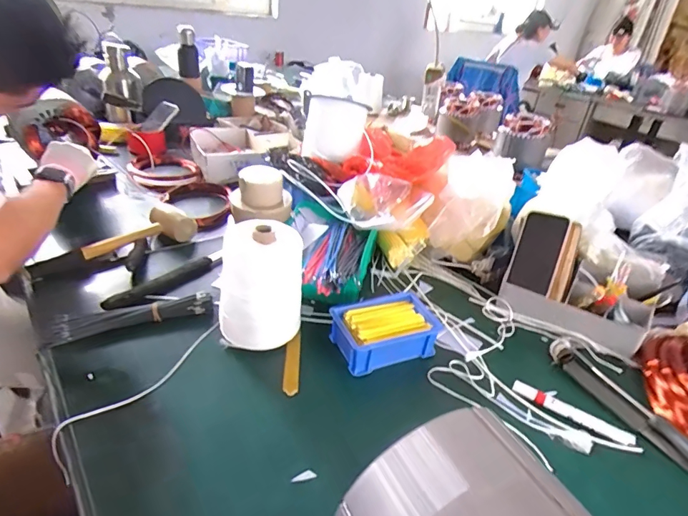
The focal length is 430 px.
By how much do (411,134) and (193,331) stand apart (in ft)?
4.419

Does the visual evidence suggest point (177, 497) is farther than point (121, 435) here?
No

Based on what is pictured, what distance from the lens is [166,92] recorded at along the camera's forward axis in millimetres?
1228

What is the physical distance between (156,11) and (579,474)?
7.548ft

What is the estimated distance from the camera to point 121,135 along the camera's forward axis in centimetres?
114.8

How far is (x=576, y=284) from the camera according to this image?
2.349 feet

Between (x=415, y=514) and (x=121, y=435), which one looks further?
(x=121, y=435)

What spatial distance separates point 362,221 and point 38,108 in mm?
694

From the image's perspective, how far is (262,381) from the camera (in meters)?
0.575

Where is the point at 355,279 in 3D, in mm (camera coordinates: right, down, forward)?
(18, 32, 645)

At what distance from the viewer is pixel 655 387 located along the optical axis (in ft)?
2.109

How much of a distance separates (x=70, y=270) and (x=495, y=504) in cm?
74.6

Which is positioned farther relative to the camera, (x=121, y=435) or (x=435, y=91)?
(x=435, y=91)

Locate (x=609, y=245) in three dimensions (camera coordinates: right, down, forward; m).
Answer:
(0.458, -0.022, 0.741)

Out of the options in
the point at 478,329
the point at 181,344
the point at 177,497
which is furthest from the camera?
the point at 478,329

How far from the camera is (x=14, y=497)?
806mm

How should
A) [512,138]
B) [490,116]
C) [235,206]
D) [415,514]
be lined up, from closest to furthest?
1. [415,514]
2. [235,206]
3. [512,138]
4. [490,116]

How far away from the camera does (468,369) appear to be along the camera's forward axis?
62.4 cm

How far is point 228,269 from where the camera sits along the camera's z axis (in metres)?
0.577

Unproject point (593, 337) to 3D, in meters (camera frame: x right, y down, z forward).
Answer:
(0.400, 0.128, 0.690)

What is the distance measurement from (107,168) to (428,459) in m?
1.014

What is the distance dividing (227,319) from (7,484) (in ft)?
1.930

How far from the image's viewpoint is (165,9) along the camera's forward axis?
2.002 meters
